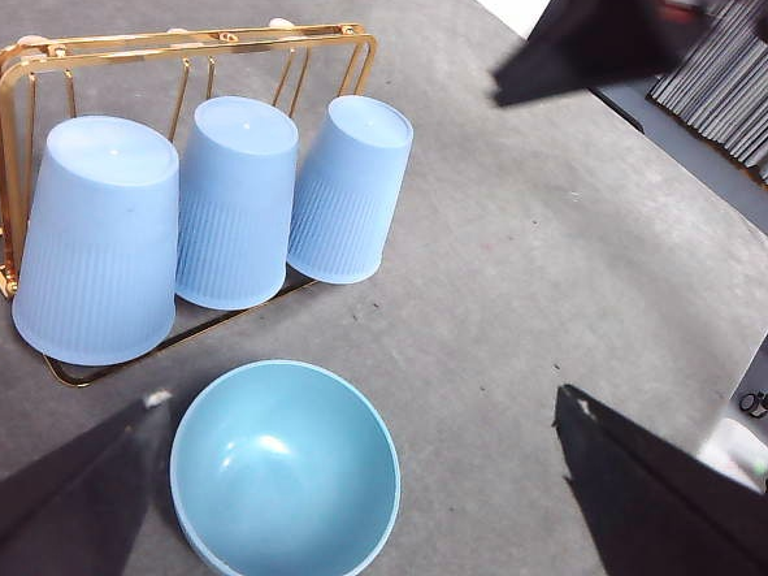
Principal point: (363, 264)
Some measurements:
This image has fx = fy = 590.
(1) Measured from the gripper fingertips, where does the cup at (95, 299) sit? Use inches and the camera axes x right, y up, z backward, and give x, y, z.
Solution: [-5.3, 0.5, -6.8]
